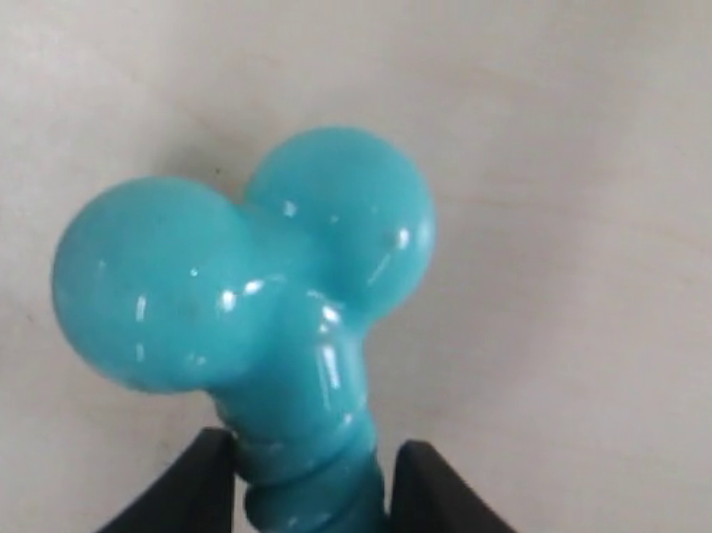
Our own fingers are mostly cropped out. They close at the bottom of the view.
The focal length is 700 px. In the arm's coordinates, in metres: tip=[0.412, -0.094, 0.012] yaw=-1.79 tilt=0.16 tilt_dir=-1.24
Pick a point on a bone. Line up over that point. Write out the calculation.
Bone: at (244, 282)
Going straight down, the gripper lands at: (308, 508)
Offset right in the image ≈ -0.011 m
Offset up in the image ≈ 0.042 m
Image right, in the arm's axes = (cos(yaw), sin(yaw)) = (cos(-1.79), sin(-1.79)) = (-0.217, -0.976)
Image up, in the arm's axes = (-sin(yaw), cos(yaw)) = (0.976, -0.217)
Move = offset right × image right + offset up × image up = -0.011 × (-0.217, -0.976) + 0.042 × (0.976, -0.217) = (0.043, 0.002) m
Target = tip + move = (0.412, -0.094) + (0.043, 0.002) = (0.455, -0.092) m
Length of the move = √(0.043² + 0.002²) = 0.043 m
Lined up already (within 0.02 m)? 0.043 ≥ 0.02, so no
